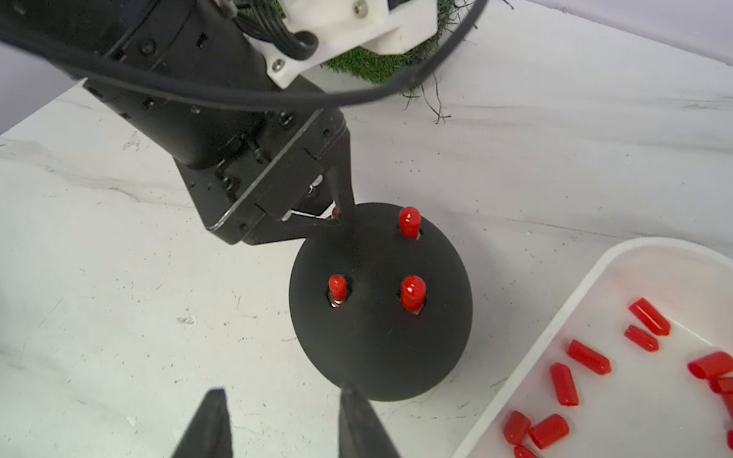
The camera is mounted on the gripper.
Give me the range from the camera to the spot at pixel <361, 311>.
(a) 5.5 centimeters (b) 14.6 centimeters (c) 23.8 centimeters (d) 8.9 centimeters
(c) 23.8 centimeters
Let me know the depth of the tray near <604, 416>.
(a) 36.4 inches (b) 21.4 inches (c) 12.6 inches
(c) 12.6 inches
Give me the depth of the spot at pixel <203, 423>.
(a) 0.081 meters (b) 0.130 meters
(a) 0.081 meters
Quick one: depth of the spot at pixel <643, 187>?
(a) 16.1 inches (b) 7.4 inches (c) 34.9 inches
(a) 16.1 inches
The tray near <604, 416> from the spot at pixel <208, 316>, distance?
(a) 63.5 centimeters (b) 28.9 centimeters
(b) 28.9 centimeters
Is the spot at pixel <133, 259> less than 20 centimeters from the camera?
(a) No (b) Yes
(a) No
